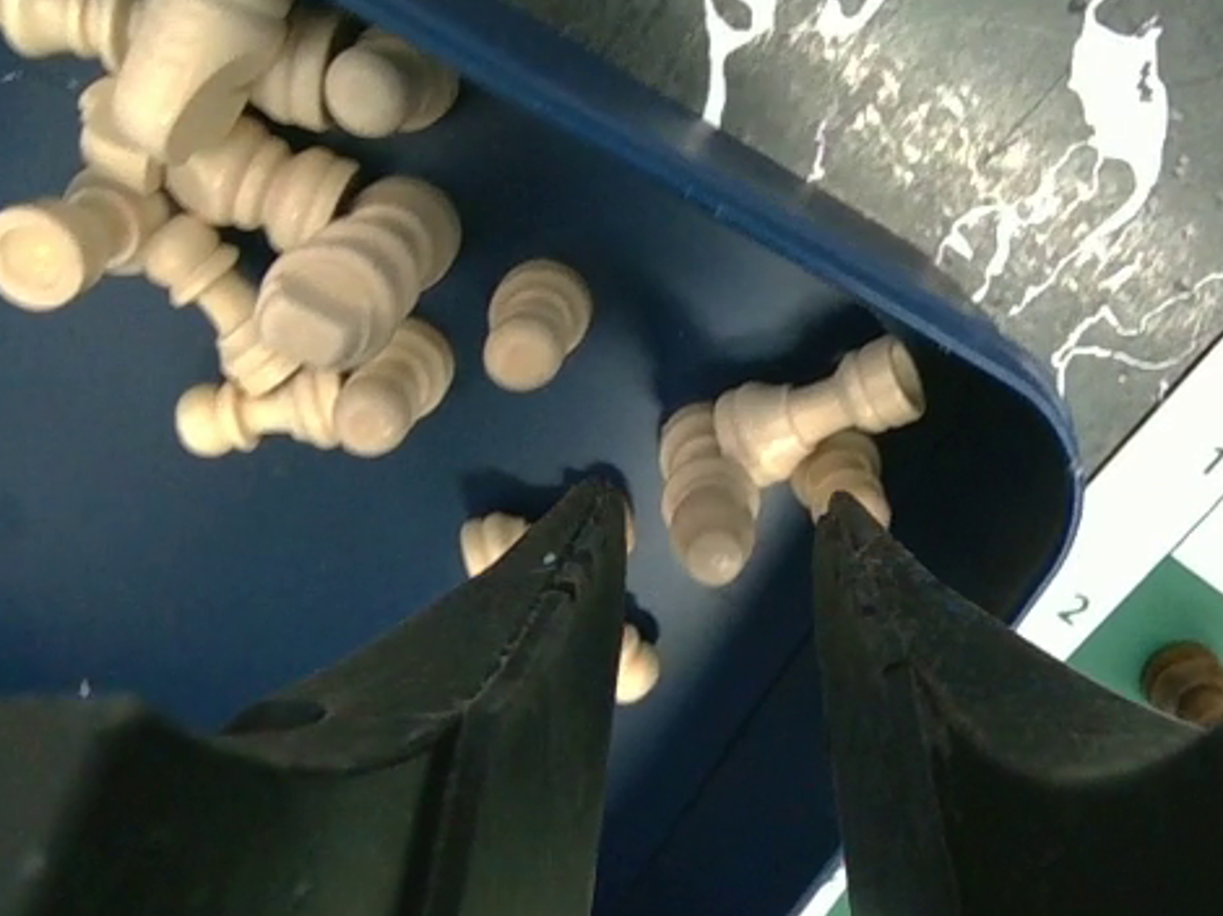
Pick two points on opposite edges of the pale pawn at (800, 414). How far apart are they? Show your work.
Physical size ~ 3.2 cm
Edges: (724, 449), (911, 365)
Apparent size = sqrt((911 - 724)**2 + (449 - 365)**2) = 205 px
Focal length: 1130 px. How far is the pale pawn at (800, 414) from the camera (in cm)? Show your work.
Depth = focal length * physical size / apparent size = 1130 * 3.2 / 205 = 17.6 cm
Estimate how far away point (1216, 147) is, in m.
0.18
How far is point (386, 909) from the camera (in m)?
0.05
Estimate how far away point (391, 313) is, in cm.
13.9
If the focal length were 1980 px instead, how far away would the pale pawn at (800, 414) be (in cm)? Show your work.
Depth = focal length * physical size / apparent size = 1980 * 3.2 / 205 = 30.9 cm
